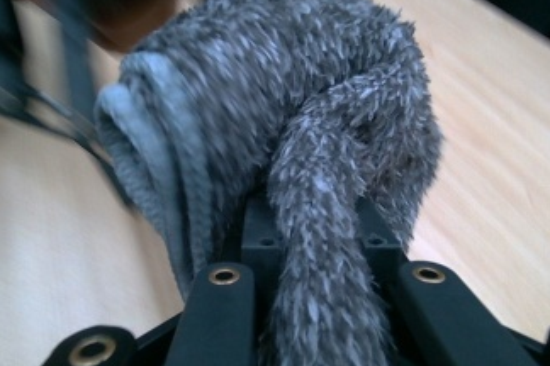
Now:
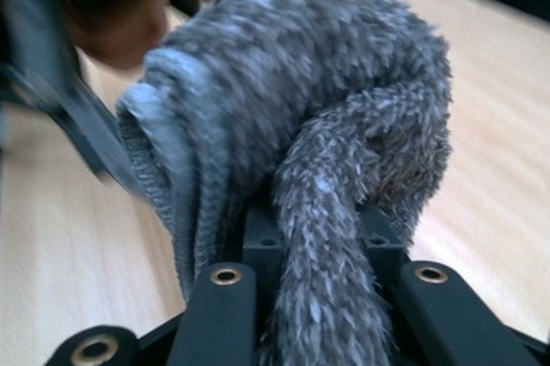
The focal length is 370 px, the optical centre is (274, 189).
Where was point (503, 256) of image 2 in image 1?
[485, 260]
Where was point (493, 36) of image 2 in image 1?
[484, 35]
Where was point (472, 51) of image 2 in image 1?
[464, 49]
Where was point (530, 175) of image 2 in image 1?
[512, 181]
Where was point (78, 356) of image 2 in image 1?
on the gripper
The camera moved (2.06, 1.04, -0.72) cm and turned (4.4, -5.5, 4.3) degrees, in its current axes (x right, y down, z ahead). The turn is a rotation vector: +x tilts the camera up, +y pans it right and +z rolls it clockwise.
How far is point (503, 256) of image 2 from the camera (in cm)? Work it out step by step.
Match in image 1: (485, 260)
Lens distortion: small
Corrected for the turn = (485, 260) rotated by (-4.4, 5.5, -4.3) degrees = (546, 277)
Shift in x = 546 - 503 = 43 px
Pixels from centre = 546 - 274 = 272 px
Depth = (focal length × move right - pixels from centre × move ahead) / shift = (370 × 2.06 - 272 × (-0.72)) / 43 = (762.2 - (-195.84)) / 43 = 958.04 / 43 = 22.3 cm
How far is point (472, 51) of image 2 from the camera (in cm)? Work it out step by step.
Match in image 1: (464, 49)
Lens distortion: small
Corrected for the turn = (464, 49) rotated by (-4.4, 5.5, -4.3) degrees = (495, 59)
Shift in x = 495 - 472 = 23 px
Pixels from centre = 495 - 274 = 221 px
Depth = (focal length × move right - pixels from centre × move ahead) / shift = (370 × 2.06 - 221 × (-0.72)) / 23 = (762.2 - (-159.12)) / 23 = 921.32 / 23 = 40.1 cm
